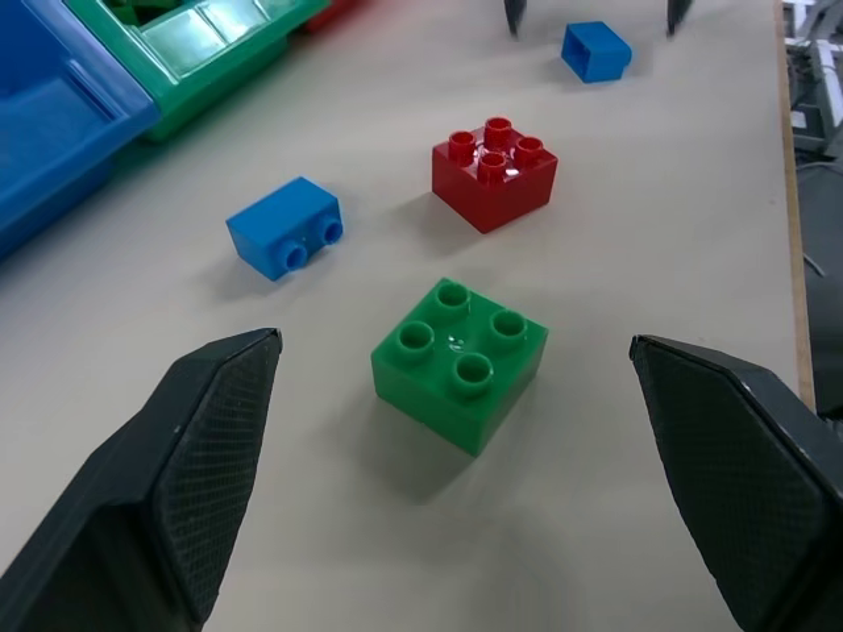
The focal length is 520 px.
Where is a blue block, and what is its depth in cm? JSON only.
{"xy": [297, 220], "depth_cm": 16.3}
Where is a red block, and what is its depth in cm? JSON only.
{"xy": [493, 171], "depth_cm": 16.5}
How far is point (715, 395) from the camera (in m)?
0.07
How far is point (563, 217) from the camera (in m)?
0.18
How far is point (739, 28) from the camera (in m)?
0.27
